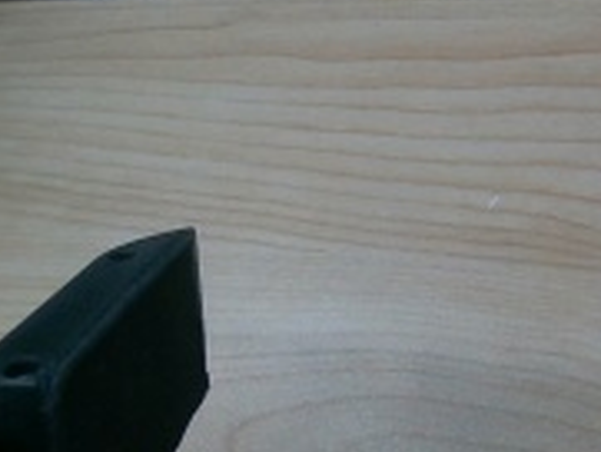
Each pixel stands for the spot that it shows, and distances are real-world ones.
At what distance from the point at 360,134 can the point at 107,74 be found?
9.2cm

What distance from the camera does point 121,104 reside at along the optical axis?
0.219 m

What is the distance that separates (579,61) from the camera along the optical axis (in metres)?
0.175

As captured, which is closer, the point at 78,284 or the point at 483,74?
the point at 78,284

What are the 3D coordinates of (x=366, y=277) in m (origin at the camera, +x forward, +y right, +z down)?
(0.151, 0.014, 0.011)

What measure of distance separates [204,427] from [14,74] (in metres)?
0.157

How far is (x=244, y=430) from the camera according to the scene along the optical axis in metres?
0.136

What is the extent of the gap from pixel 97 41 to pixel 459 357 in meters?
0.172

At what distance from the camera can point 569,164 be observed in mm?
155

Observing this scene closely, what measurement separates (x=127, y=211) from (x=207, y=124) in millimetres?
33

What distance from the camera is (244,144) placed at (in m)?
0.191

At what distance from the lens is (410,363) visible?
134mm

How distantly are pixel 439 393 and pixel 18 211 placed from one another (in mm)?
125

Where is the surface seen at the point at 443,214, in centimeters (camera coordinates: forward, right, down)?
(15.6, 3.2, -0.3)

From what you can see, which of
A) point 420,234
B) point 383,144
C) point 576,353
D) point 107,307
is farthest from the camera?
point 383,144

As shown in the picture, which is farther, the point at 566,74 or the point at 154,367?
the point at 566,74

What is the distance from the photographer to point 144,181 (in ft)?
0.632

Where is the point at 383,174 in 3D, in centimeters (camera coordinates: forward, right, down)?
(16.9, 2.0, -1.2)

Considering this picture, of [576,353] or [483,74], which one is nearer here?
[576,353]

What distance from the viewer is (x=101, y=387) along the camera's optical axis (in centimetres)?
7.4

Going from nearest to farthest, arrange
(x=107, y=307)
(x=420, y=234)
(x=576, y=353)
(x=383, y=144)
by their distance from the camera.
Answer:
1. (x=107, y=307)
2. (x=576, y=353)
3. (x=420, y=234)
4. (x=383, y=144)

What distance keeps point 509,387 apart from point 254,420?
48 mm

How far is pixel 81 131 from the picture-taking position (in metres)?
0.216
